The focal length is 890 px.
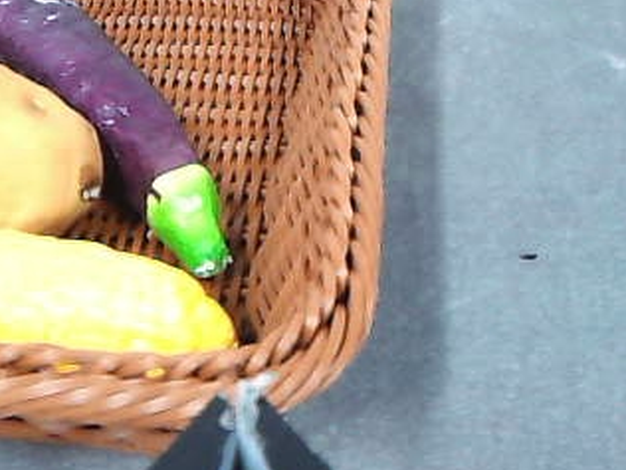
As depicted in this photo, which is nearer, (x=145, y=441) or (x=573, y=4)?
(x=145, y=441)

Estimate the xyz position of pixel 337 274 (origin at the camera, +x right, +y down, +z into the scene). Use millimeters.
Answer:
(5, 9, 194)

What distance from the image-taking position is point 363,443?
0.240 meters

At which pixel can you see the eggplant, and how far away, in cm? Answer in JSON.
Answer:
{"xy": [88, 84], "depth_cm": 27.5}

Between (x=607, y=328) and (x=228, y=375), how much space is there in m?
0.139

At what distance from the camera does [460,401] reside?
25.0cm

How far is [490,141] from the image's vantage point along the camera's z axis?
33.3 centimetres

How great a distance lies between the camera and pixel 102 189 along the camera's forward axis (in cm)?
28.2

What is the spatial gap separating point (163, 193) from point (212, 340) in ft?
0.195

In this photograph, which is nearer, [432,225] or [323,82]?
[323,82]

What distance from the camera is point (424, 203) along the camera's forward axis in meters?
0.309

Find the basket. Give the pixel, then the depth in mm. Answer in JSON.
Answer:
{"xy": [363, 163], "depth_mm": 225}

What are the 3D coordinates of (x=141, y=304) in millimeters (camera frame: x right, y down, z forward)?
(-41, 17, 212)

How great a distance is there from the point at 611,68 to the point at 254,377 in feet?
0.816

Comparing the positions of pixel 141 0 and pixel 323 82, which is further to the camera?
pixel 141 0

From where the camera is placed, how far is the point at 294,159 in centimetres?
27.9

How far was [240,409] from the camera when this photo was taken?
0.118 meters

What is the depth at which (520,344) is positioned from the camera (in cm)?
26.5

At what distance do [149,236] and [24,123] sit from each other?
0.185 feet
